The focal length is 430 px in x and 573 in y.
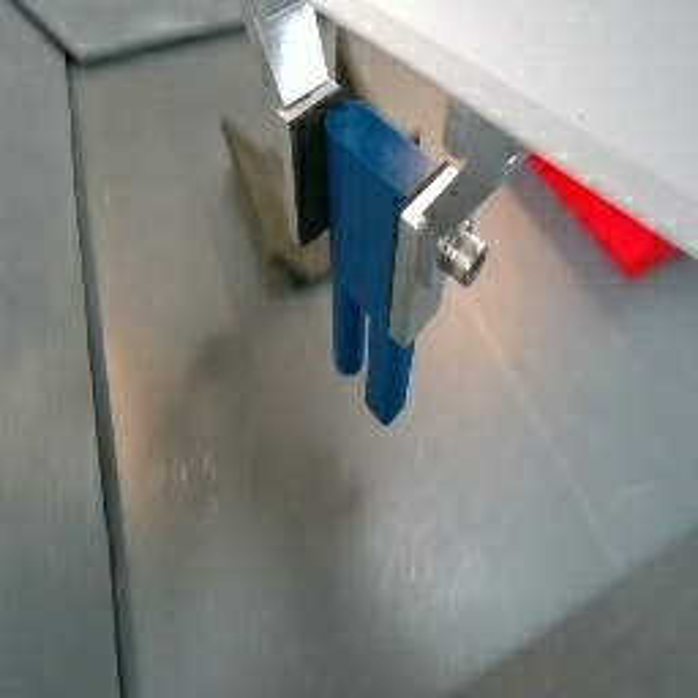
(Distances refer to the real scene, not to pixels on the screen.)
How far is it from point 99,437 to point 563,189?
1.221 ft

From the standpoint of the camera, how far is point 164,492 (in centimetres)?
24.0

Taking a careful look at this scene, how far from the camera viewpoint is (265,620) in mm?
213

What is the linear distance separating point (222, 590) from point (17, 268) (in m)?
0.196

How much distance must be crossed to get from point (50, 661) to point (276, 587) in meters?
0.099

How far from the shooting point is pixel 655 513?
0.787 ft

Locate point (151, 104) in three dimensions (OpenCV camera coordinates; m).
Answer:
(-0.181, -0.175, 0.402)

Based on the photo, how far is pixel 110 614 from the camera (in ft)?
0.665

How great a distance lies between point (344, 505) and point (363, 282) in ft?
0.409

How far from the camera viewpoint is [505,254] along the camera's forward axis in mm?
327

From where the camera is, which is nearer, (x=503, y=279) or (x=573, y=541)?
(x=573, y=541)

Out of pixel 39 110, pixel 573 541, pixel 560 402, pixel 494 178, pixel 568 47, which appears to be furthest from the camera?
pixel 39 110

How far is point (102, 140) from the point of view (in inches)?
14.86

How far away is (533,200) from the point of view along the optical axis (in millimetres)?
355

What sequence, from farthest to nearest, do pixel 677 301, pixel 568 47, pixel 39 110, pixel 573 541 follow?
1. pixel 39 110
2. pixel 677 301
3. pixel 573 541
4. pixel 568 47

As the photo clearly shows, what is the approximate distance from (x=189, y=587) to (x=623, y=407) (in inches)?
10.69

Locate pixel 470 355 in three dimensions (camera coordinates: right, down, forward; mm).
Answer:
(86, 3, 285)

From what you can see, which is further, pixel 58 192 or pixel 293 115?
pixel 58 192

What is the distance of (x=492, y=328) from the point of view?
0.968 feet

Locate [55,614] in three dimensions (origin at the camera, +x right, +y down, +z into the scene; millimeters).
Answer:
(-127, 89, 188)

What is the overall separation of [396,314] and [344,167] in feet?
0.122

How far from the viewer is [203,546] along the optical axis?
0.747 feet

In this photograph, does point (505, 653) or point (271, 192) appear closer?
point (505, 653)
